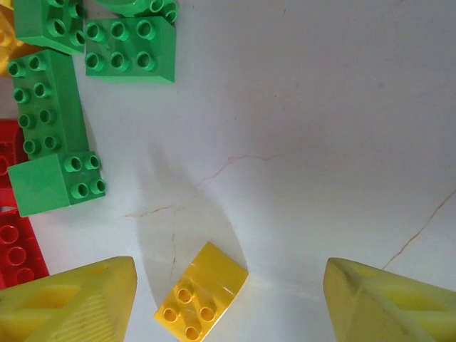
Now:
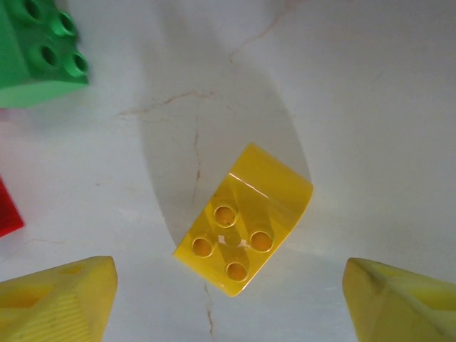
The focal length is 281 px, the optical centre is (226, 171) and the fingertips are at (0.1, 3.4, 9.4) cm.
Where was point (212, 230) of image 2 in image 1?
[177, 304]
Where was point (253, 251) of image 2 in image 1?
[202, 320]
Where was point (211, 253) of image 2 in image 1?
[176, 319]
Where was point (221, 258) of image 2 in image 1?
[183, 323]
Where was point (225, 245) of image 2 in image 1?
[185, 314]
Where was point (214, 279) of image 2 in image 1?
[178, 337]
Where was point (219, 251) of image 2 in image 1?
[182, 318]
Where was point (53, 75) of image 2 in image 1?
[84, 199]
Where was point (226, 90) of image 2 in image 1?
[192, 207]
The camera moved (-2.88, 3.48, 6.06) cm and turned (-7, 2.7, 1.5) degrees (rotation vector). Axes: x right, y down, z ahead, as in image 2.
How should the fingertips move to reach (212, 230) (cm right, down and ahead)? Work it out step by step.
Same point in image 1: (177, 304)
Lens distortion: small
Without the rotation = (177, 304) rotated by (7, -2.7, -1.5) degrees = (169, 266)
Disparity in x = 169 - 212 = -43 px
Pixels from centre = 169 - 226 = -57 px
Depth = (focal length * move right - pixels from centre * move ahead) / disparity = (281 * (-2.88) - (-57) * 6.06) / (-43) = (-809.28 - (-345.42)) / (-43) = -463.86 / (-43) = 10.8 cm
Right of the camera = (x - centre x) * depth / focal length = (212 - 226) * 10.8 / 281 = -0.5 cm
Down from the camera = (y - centre y) * depth / focal length = (230 - 171) * 10.8 / 281 = 2.3 cm
Offset = (right, down, depth) - fingertips = (-0.5, 2.3, 10.8) - (0.1, 3.4, 9.4) = (-0.6, -1.1, 1.4) cm
Between the fingers? no
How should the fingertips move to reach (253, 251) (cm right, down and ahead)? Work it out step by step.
Same point in image 1: (202, 320)
Lens distortion: small
Without the rotation = (202, 320) rotated by (7, -2.7, -1.5) degrees = (194, 280)
Disparity in x = 194 - 253 = -59 px
Pixels from centre = 194 - 226 = -32 px
Depth = (focal length * move right - pixels from centre * move ahead) / disparity = (281 * (-2.88) - (-32) * 6.06) / (-59) = (-809.28 - (-193.92)) / (-59) = -615.36 / (-59) = 10.4 cm
Right of the camera = (x - centre x) * depth / focal length = (253 - 226) * 10.4 / 281 = 1.0 cm
Down from the camera = (y - centre y) * depth / focal length = (251 - 171) * 10.4 / 281 = 3.0 cm
Offset = (right, down, depth) - fingertips = (1.0, 3.0, 10.4) - (0.1, 3.4, 9.4) = (0.9, -0.4, 1.0) cm
Between the fingers? maybe
